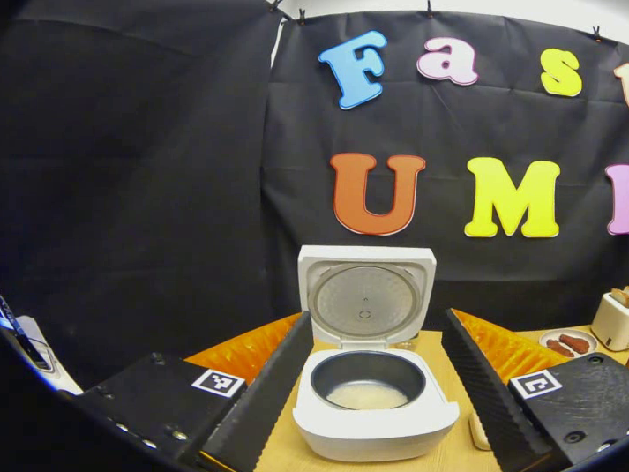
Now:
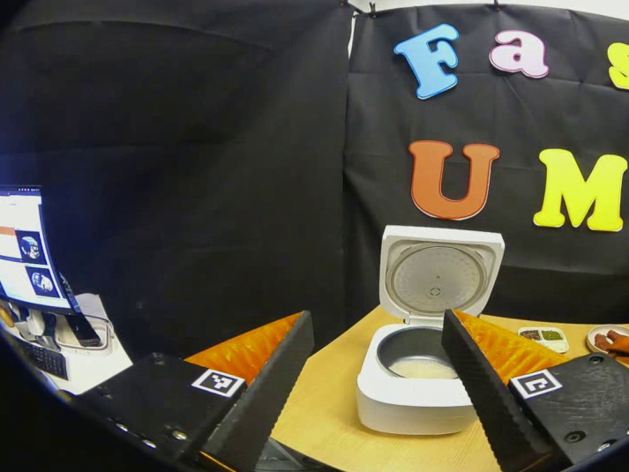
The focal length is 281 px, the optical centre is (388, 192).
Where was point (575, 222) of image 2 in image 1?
[509, 231]
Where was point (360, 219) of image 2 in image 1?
[282, 237]
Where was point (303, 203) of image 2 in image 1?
[220, 222]
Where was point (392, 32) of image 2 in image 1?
[318, 39]
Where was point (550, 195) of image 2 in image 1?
[481, 204]
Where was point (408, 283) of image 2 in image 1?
[333, 307]
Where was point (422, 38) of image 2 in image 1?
[348, 45]
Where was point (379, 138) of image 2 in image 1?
[299, 152]
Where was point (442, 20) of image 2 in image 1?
[371, 27]
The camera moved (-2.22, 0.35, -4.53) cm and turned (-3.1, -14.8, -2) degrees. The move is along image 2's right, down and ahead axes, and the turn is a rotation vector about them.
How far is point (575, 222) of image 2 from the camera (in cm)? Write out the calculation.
Match in image 1: (509, 231)
Lens distortion: too large to triangulate
Depth ~ 77.0 cm
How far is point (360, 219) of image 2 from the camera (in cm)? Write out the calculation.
Match in image 1: (282, 237)
Lens distortion: too large to triangulate
Depth ~ 104.6 cm
